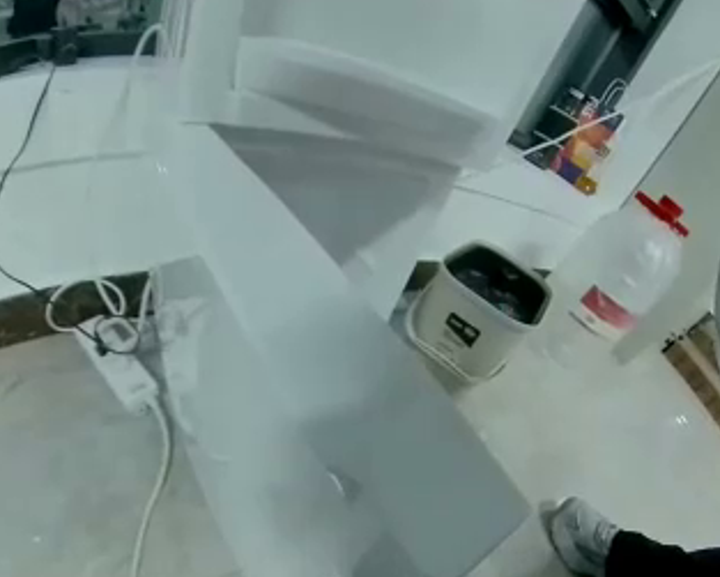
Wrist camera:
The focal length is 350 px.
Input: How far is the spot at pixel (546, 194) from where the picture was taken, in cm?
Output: Around 94.2 cm
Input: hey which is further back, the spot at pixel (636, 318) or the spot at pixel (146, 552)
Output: The spot at pixel (636, 318)
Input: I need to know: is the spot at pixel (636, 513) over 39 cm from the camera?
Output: Yes
